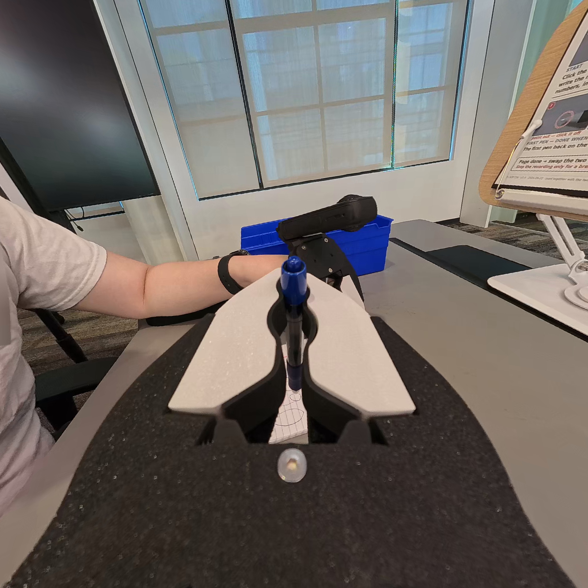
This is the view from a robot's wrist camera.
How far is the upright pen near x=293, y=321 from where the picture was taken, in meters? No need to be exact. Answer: 0.12 meters
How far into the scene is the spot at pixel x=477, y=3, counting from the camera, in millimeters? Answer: 2323 millimeters
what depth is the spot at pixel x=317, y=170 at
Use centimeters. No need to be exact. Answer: 282 centimeters
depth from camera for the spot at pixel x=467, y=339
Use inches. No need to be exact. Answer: 12 inches
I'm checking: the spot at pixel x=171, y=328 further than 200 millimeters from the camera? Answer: Yep
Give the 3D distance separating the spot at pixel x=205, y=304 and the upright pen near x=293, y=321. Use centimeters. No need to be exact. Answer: 33 centimeters
